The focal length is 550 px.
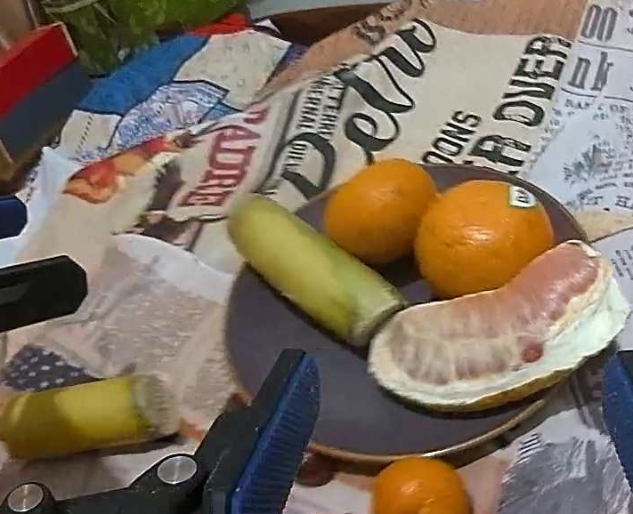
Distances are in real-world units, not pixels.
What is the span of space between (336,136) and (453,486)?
1.036 feet

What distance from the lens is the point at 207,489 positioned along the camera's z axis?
0.252 ft

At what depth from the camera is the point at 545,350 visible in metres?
0.20

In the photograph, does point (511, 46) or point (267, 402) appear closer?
point (267, 402)

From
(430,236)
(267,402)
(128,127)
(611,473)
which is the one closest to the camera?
(267,402)

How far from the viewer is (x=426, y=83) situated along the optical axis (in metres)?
0.46

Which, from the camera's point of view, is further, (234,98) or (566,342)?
(234,98)

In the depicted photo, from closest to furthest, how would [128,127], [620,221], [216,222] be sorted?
[620,221]
[216,222]
[128,127]

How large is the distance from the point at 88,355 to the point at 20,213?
12.0 cm

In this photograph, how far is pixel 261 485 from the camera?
0.08 m

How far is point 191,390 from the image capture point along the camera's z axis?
29.0 centimetres

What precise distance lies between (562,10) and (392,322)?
389 mm

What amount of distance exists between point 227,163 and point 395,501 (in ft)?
1.02

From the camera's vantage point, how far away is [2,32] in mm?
1515

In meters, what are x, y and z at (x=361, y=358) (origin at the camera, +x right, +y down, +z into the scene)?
(0.022, 0.051, 0.273)

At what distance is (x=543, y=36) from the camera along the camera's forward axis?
1.453 feet

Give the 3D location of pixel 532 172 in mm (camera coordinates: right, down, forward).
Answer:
(145, -58, 348)

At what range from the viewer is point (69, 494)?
25.7 cm

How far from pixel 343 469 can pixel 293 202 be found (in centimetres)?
19.3

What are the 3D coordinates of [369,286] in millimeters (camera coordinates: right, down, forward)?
(25, 14, 260)

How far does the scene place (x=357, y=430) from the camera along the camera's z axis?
23.2 centimetres

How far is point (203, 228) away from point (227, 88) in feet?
2.24

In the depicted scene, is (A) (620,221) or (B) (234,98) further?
(B) (234,98)
